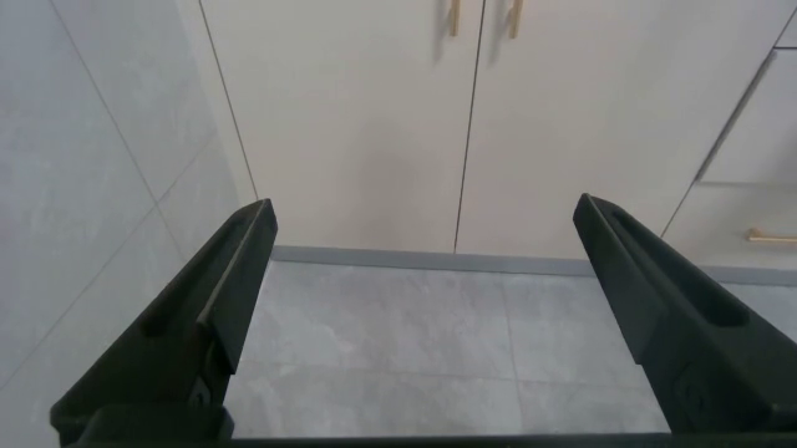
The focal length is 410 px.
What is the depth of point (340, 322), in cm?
92.9
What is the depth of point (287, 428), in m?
0.760
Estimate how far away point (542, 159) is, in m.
0.739
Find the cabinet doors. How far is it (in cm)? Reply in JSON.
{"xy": [361, 112], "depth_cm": 69.3}
